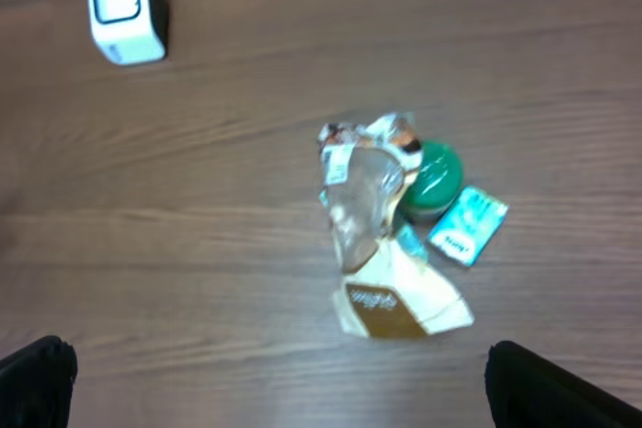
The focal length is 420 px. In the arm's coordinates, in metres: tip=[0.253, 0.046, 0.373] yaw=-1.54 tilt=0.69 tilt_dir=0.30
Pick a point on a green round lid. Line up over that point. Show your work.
Green round lid: pixel (433, 191)
Where the gripper would land: (360, 319)
Gap right in the image ≈ 0.073 m
Gap up in the image ≈ 0.117 m
Image right, in the arm's axes = (cos(yaw), sin(yaw)) = (cos(-1.54), sin(-1.54)) = (0.031, -1.000)
Image up, in the arm's axes = (-sin(yaw), cos(yaw)) = (1.000, 0.031)
Move = gap right * image right + gap up * image up = 0.073 * (0.031, -1.000) + 0.117 * (1.000, 0.031) = (0.119, -0.069) m
Goal = tip + move = (0.253, 0.046) + (0.119, -0.069) = (0.372, -0.023) m
Distance to move = sqrt(0.119^2 + (-0.069)^2) = 0.138 m
Lined up already (within 0.02 m)? 0.138 >= 0.02, so no
